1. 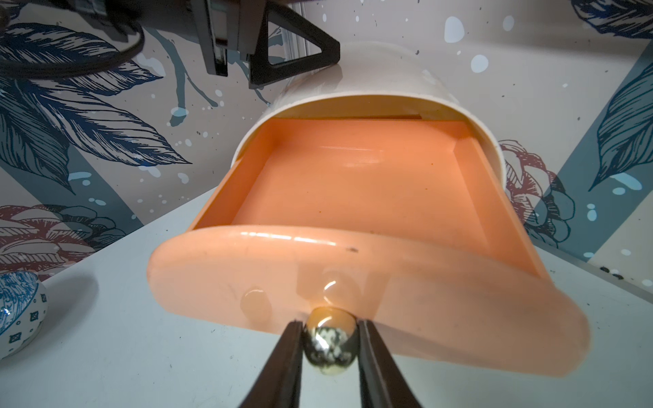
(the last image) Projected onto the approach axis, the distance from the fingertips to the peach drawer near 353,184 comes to 3.9 inches.
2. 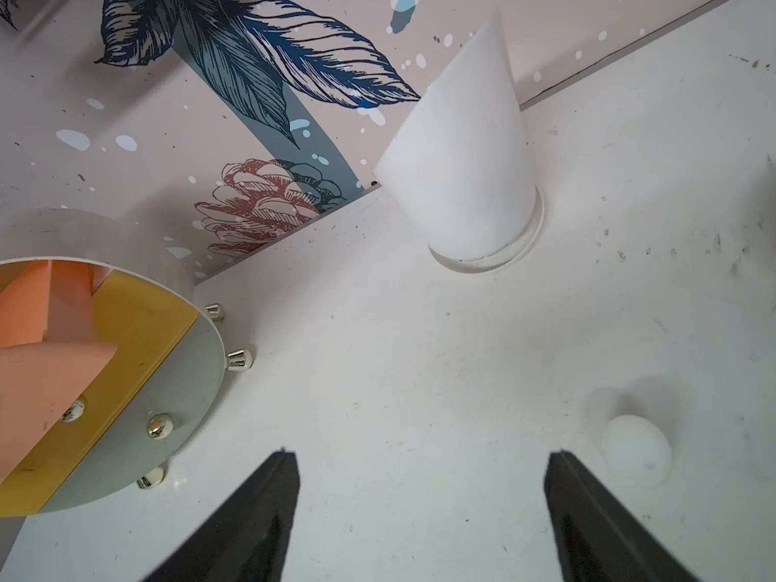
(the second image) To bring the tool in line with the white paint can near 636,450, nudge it right.
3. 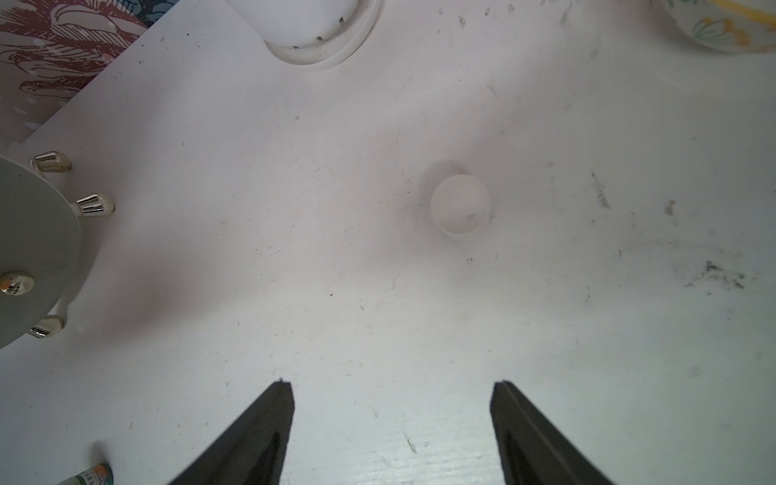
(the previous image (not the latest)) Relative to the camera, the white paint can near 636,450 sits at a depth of 7.3 inches.
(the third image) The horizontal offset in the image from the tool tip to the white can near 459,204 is 1.5 inches right.
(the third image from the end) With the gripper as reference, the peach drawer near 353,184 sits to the right.
